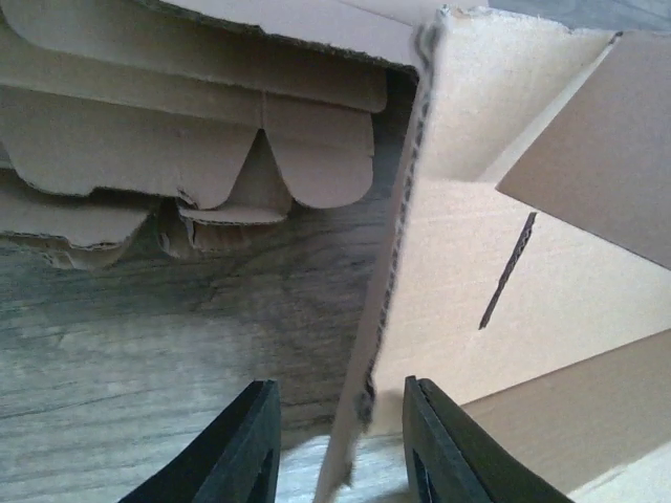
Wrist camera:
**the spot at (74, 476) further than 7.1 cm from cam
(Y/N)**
Y

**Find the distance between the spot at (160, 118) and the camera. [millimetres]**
156 mm, roughly.

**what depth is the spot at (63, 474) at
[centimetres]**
About 15.4 cm.

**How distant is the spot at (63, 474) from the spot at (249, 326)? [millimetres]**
Close to 88 mm.

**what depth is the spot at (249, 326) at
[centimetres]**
Depth: 19.0 cm.

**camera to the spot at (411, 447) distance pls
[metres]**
Looks like 0.091 m.

